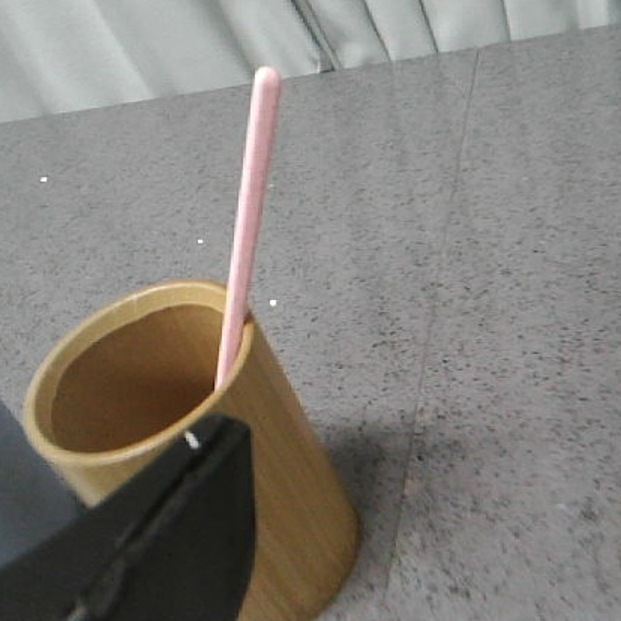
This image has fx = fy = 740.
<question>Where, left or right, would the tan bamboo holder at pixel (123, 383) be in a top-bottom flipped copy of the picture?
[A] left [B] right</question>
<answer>A</answer>
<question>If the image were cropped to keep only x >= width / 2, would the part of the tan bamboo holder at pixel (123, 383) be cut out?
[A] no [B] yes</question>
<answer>B</answer>
